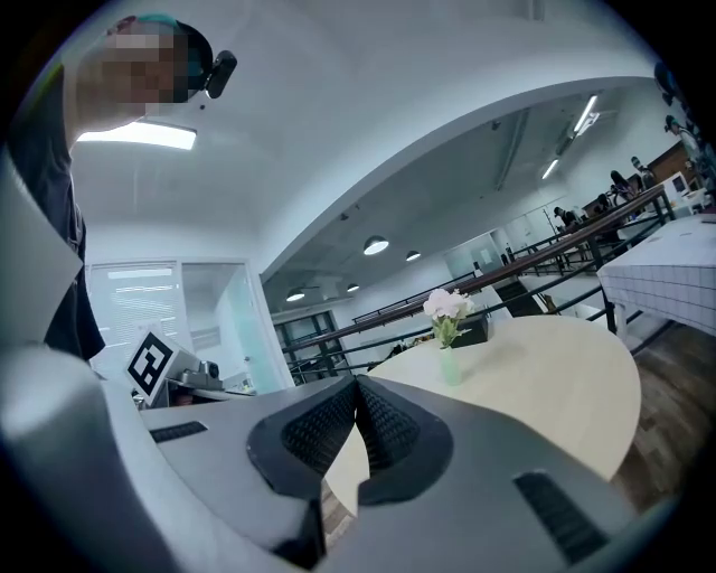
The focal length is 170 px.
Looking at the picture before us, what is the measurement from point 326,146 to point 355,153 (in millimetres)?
470

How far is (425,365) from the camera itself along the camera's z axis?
2.206 ft

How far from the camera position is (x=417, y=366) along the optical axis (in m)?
0.696

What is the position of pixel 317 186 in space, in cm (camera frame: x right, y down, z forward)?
(-45.0, -111.8, 165.6)

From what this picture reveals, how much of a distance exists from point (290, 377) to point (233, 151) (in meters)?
3.018

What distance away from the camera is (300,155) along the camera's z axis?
1753 mm

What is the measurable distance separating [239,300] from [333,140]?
2548mm

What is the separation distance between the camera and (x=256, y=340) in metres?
2.140

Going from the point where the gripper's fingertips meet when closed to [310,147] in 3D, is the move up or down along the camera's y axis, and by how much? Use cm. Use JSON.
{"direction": "up", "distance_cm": 177.2}

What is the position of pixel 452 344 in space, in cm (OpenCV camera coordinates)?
(44.1, 26.0, 71.4)

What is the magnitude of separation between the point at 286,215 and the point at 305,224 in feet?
1.424

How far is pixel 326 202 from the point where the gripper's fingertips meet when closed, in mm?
1784

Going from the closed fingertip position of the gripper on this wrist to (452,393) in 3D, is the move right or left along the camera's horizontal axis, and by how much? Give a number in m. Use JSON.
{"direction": "right", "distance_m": 0.280}

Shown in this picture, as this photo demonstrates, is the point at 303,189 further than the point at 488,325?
Yes

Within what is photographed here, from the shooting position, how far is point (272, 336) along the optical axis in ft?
6.837

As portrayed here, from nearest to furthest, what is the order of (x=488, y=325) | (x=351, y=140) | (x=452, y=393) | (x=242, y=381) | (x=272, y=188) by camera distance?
1. (x=452, y=393)
2. (x=488, y=325)
3. (x=351, y=140)
4. (x=272, y=188)
5. (x=242, y=381)

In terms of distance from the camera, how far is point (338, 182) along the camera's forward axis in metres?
1.505

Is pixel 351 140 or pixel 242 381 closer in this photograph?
pixel 351 140

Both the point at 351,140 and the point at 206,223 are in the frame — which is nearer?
the point at 351,140

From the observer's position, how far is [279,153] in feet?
5.811

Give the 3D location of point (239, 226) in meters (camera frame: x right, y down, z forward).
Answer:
(-1.863, -0.979, 2.261)

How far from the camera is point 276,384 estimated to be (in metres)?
1.986

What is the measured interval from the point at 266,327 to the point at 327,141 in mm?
2406

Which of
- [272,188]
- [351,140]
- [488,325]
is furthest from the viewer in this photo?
[272,188]

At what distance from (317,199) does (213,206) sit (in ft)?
6.186

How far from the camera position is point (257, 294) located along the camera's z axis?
2.143 m

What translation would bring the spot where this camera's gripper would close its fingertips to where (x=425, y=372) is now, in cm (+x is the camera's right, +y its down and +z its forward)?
(27.5, 28.0, 50.3)
